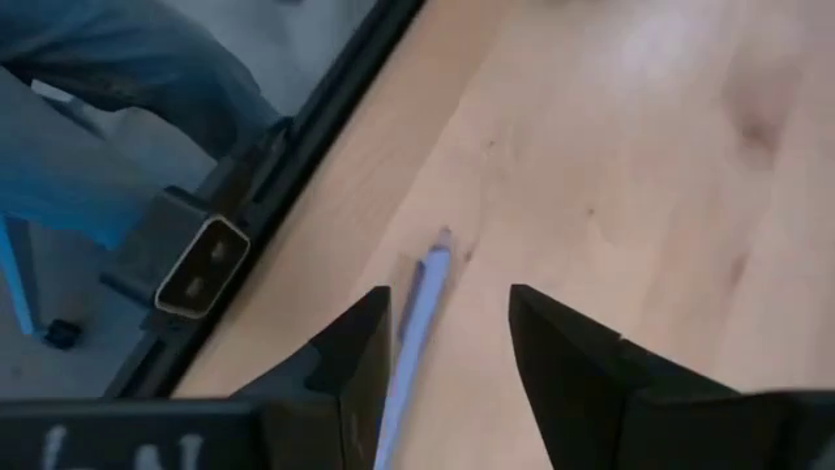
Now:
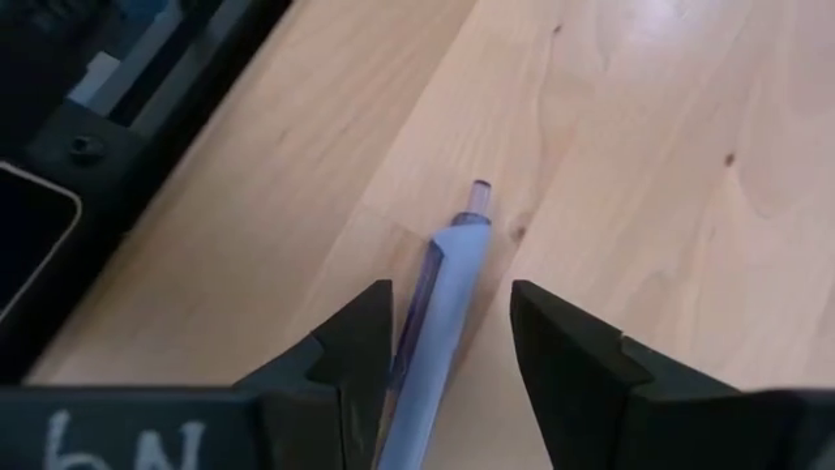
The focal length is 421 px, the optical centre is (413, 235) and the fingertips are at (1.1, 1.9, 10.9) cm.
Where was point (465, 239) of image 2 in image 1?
[437, 260]
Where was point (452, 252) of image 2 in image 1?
[428, 267]
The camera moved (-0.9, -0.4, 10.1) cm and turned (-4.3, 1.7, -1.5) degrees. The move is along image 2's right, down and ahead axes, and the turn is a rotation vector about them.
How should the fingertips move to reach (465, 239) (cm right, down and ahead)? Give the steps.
Same point in image 1: (437, 260)
Lens distortion: small
Without the rotation = (437, 260) rotated by (4.3, -1.7, 1.5) degrees = (424, 229)
Shift in x = 424 - 465 = -41 px
Pixels from centre = 424 - 413 = 11 px
Depth = (focal length * move right - pixels from centre * move ahead) / shift = (421 * (-0.9) - 11 * 10.1) / (-41) = (-378.9 - 111.1) / (-41) = -490 / (-41) = 12.0 cm
Right of the camera = (x - centre x) * depth / focal length = (465 - 413) * 12.0 / 421 = 1.5 cm
Down from the camera = (y - centre y) * depth / focal length = (239 - 235) * 12.0 / 421 = 0.1 cm
Offset = (right, down, depth) - fingertips = (1.5, 0.1, 12.0) - (1.1, 1.9, 10.9) = (0.4, -1.8, 1.1) cm
Between the fingers? no
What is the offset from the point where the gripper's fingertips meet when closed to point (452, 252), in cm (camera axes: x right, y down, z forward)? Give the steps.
Same point in image 1: (428, 267)
Lens distortion: small
Without the rotation = (428, 267) rotated by (4.3, -1.7, 1.5) degrees = (415, 236)
Shift in x = 415 - 452 = -37 px
Pixels from centre = 415 - 413 = 2 px
Depth = (focal length * move right - pixels from centre * move ahead) / shift = (421 * (-0.9) - 2 * 10.1) / (-37) = (-378.9 - 20.2) / (-37) = -399.1 / (-37) = 10.8 cm
Right of the camera = (x - centre x) * depth / focal length = (452 - 413) * 10.8 / 421 = 1.0 cm
Down from the camera = (y - centre y) * depth / focal length = (252 - 235) * 10.8 / 421 = 0.4 cm
Offset = (right, down, depth) - fingertips = (1.0, 0.4, 10.8) - (1.1, 1.9, 10.9) = (-0.1, -1.5, -0.1) cm
Between the fingers? maybe
